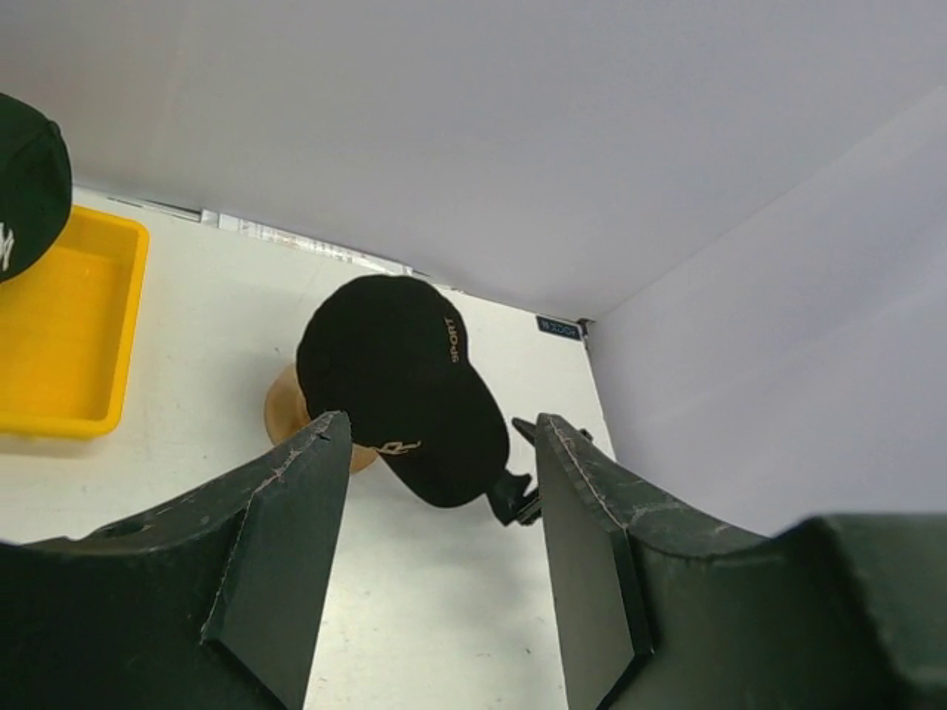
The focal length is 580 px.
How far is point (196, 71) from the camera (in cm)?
60.1
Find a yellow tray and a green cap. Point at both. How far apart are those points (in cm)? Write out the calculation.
Yellow tray: pixel (59, 340), depth ≈ 58.5 cm
Green cap: pixel (22, 178), depth ≈ 49.6 cm
Difference in the image plane ≈ 14.1 cm
Depth difference = 58.5 - 49.6 = 8.9 cm
Total distance = √(difference in the image plane² + depth difference²) = √(14.1² + 8.9²) = 16.7 cm
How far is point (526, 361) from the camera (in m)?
0.99
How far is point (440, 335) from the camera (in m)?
0.57
